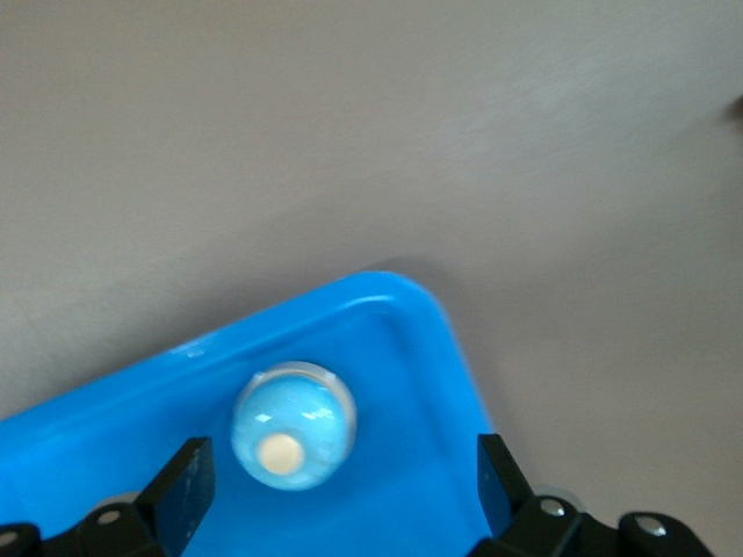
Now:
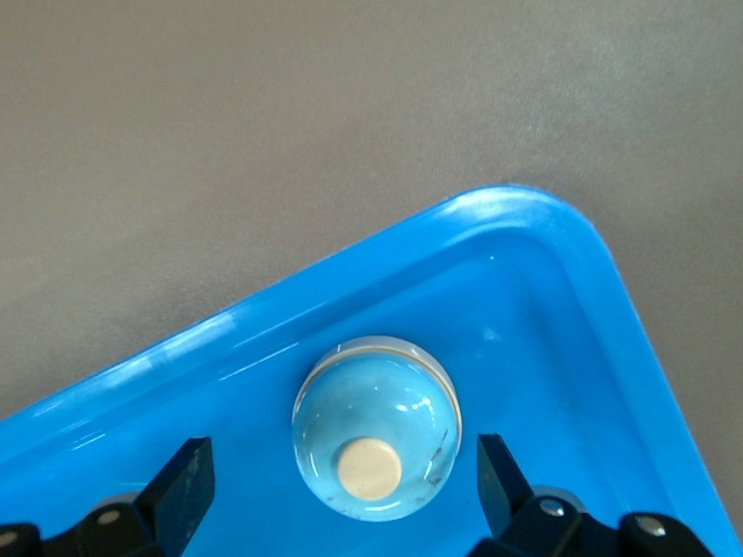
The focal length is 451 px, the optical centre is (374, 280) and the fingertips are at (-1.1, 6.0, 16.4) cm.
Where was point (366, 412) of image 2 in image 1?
[283, 416]
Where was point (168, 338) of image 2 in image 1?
[151, 356]
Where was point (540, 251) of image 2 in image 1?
[403, 316]
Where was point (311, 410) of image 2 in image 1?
[247, 412]
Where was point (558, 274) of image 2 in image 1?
[415, 332]
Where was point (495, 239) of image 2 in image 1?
[374, 305]
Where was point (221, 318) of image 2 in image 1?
[191, 344]
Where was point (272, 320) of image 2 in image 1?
[227, 349]
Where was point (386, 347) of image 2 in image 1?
[302, 371]
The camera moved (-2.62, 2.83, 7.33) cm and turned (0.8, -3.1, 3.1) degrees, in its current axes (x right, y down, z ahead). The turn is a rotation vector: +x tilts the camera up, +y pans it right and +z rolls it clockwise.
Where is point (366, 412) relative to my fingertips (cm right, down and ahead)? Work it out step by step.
Same point in image 1: (283, 416)
Lens distortion: small
With the camera's turn undone = (283, 416) rotated by (-0.8, 3.1, -3.1) degrees = (315, 426)
Parallax in x = 315 - 366 = -51 px
Pixels from centre = 315 - 374 = -59 px
Depth = (focal length * move right - pixels from centre * move ahead) / parallax = (451 * (-2.62) - (-59) * 7.33) / (-51) = (-1181.62 - (-432.47)) / (-51) = -749.15 / (-51) = 14.7 cm
Right of the camera = (x - centre x) * depth / focal length = (366 - 374) * 14.7 / 451 = -0.3 cm
Down from the camera = (y - centre y) * depth / focal length = (412 - 280) * 14.7 / 451 = 4.3 cm
From the fingertips = (right, down, depth) - fingertips = (-0.3, 4.3, 14.7) - (-1.1, 6.0, 16.4) = (0.8, -1.7, -1.7) cm
Would the fingertips close on that exact spot? no
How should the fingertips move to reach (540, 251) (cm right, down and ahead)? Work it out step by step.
Same point in image 1: (403, 316)
Lens distortion: small
With the camera's turn undone = (403, 316) rotated by (-0.8, 3.1, -3.1) degrees = (430, 320)
Parallax in x = 430 - 540 = -110 px
Pixels from centre = 430 - 374 = 56 px
Depth = (focal length * move right - pixels from centre * move ahead) / parallax = (451 * (-2.62) - 56 * 7.33) / (-110) = (-1181.62 - 410.48) / (-110) = -1592.1 / (-110) = 14.5 cm
Right of the camera = (x - centre x) * depth / focal length = (540 - 374) * 14.5 / 451 = 5.3 cm
Down from the camera = (y - centre y) * depth / focal length = (251 - 280) * 14.5 / 451 = -0.9 cm
From the fingertips = (right, down, depth) - fingertips = (5.3, -0.9, 14.5) - (-1.1, 6.0, 16.4) = (6.4, -6.9, -1.9) cm
Would the fingertips close on that exact spot? no
